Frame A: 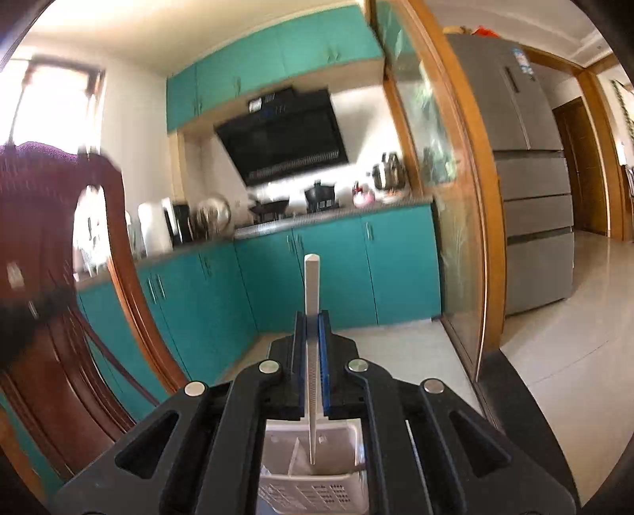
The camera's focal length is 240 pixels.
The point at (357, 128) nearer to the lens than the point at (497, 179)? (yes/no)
No
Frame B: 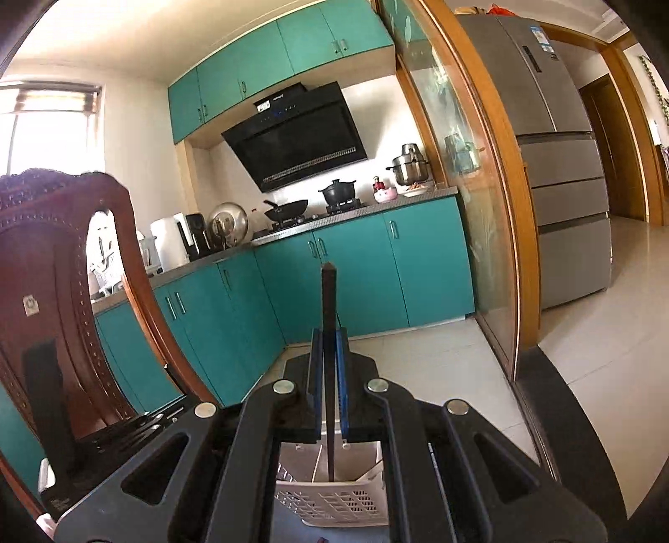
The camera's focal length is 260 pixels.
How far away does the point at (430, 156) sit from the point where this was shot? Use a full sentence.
From where the picture was taken, the point at (430, 156) is about 1.57 metres away.
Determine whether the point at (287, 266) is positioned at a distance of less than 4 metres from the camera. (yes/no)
Yes
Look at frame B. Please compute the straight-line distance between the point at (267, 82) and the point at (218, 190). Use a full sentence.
Measured in 3D, the distance from the point at (267, 82) to the point at (218, 190) is 1.07 metres.
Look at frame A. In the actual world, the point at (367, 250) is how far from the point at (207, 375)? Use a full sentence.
A straight line from the point at (367, 250) to the point at (207, 375) would be 1.14 metres long.
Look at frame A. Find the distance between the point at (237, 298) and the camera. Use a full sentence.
The point at (237, 298) appears at a camera distance of 1.53 metres.
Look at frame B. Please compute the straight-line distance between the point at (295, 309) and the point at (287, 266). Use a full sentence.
Measured in 3D, the distance from the point at (295, 309) to the point at (287, 266) is 0.29 metres.
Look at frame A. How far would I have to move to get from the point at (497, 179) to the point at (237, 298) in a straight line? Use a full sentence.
The point at (497, 179) and the point at (237, 298) sit about 1.58 metres from each other.
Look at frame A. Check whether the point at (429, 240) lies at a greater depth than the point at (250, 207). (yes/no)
No
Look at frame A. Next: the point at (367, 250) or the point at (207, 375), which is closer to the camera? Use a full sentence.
From the camera's viewpoint, the closer of the point at (367, 250) and the point at (207, 375) is the point at (207, 375).
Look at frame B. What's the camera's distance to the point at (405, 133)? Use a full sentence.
The camera is separated from the point at (405, 133) by 1.63 metres.
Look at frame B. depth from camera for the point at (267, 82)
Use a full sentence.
In camera coordinates, the point at (267, 82) has a depth of 1.36 metres.
